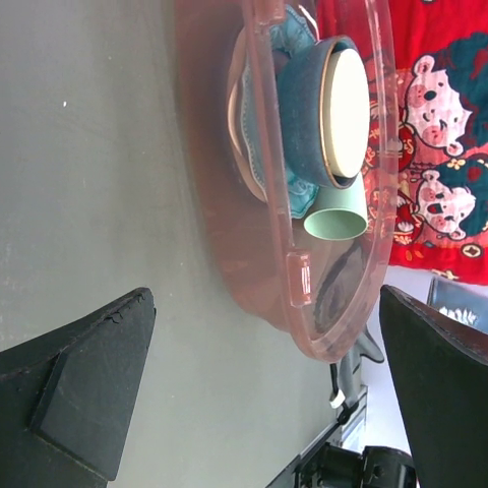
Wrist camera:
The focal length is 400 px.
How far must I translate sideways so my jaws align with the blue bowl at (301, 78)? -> Right by 0.029 meters.
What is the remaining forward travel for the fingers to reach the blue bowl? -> Roughly 0.239 meters.
